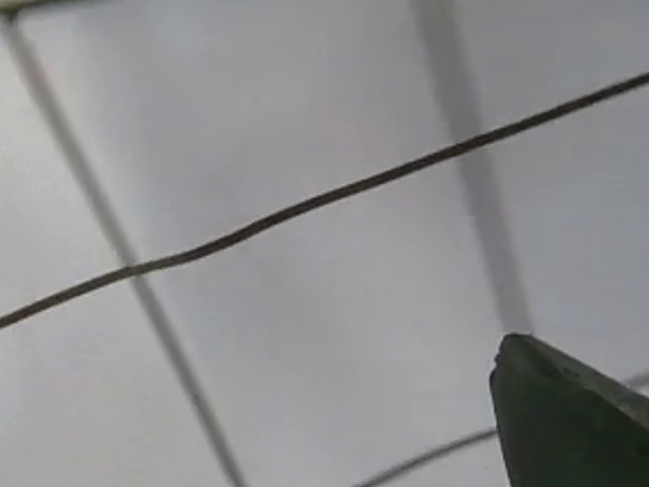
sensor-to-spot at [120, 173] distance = 191 millimetres.
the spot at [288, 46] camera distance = 183 millimetres.
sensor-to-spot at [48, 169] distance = 187 millimetres.
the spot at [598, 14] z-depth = 192 millimetres.
